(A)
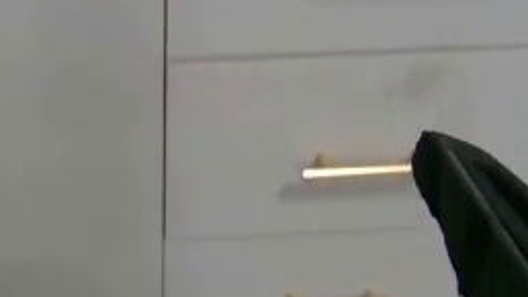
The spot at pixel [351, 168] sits 25.7 inches from the camera.
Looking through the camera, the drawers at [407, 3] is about 22.3 inches away.
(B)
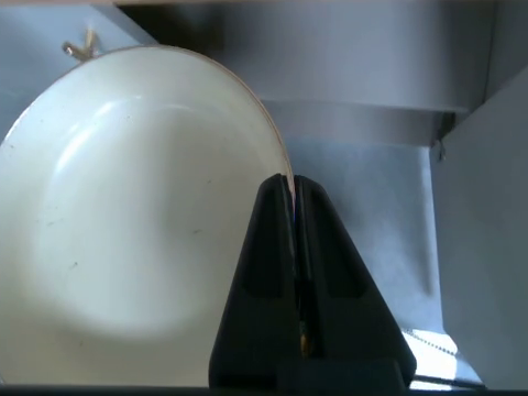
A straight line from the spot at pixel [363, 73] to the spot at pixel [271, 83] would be 5.8 inches long.
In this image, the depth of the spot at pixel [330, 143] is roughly 36.4 inches.
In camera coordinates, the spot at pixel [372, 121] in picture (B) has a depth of 32.5 inches.
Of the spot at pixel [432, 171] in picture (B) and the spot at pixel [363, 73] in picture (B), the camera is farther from the spot at pixel [432, 171] in picture (B).
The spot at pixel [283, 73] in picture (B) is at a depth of 23.4 inches.
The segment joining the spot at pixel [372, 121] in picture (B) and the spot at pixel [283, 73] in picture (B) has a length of 12.5 inches.
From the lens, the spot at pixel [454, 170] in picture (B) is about 23.6 inches away.
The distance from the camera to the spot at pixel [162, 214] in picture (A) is 25.9 inches.
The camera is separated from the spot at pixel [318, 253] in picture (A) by 29.1 inches.
